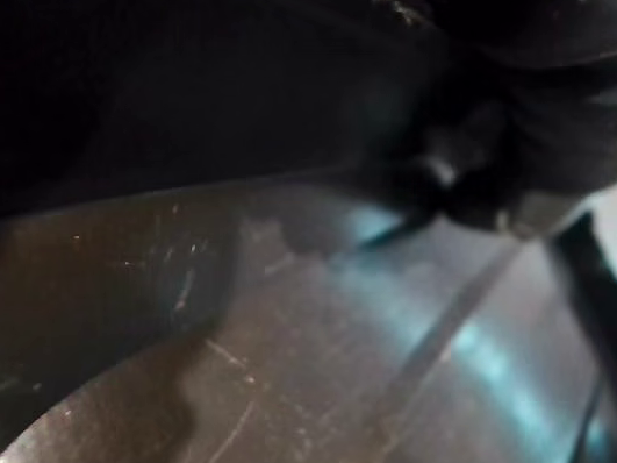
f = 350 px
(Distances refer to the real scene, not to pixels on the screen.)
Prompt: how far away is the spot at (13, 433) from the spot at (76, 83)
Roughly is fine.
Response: Just about 7 centimeters.

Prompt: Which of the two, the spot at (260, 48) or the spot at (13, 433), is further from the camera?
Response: That's the spot at (260, 48).

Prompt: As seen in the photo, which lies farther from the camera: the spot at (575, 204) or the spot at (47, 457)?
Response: The spot at (575, 204) is more distant.

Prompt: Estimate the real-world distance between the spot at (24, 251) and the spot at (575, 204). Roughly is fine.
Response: I'd say 22 centimeters.

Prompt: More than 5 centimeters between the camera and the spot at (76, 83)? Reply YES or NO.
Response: YES.

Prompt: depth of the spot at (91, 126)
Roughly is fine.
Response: That's 7 centimeters.

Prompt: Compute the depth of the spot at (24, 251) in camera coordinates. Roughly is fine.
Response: Close to 7 centimeters.

